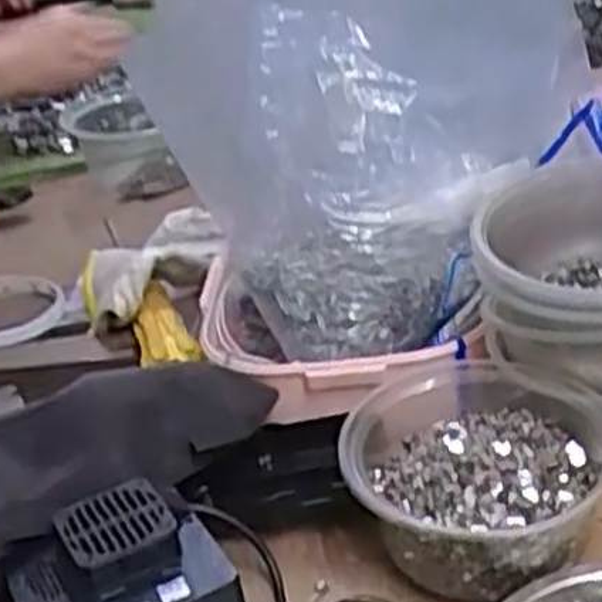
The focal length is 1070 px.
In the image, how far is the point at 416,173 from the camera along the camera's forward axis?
0.556m

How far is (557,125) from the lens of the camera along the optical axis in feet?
1.914

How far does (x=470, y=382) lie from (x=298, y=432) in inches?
3.53

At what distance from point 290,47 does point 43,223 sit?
0.404 m

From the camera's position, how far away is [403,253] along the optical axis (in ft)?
1.832

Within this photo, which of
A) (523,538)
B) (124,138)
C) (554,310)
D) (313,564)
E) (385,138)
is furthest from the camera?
(124,138)

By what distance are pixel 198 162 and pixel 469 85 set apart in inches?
24.75

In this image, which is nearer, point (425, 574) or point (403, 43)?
point (425, 574)

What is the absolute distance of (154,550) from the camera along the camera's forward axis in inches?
16.53

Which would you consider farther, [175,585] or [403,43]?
[403,43]

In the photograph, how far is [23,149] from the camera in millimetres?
1009

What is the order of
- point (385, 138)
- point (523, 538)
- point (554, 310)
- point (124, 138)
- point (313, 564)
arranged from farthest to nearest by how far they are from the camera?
point (124, 138) > point (385, 138) > point (313, 564) > point (554, 310) > point (523, 538)

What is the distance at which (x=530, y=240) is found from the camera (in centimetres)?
52.0

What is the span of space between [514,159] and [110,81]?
550 mm

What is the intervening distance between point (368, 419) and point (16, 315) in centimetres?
29.9

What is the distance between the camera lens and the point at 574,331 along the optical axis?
0.446 m

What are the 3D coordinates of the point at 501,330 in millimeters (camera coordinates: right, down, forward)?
(92, 13, 485)

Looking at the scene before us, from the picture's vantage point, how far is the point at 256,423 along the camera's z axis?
0.506m

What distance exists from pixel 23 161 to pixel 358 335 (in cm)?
56.0

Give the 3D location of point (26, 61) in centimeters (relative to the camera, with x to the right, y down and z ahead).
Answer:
(-24.9, -21.7, 103.3)

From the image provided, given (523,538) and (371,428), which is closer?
(523,538)

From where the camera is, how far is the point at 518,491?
1.372 feet

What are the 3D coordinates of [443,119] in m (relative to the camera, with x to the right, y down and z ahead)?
(0.074, -0.093, 0.554)
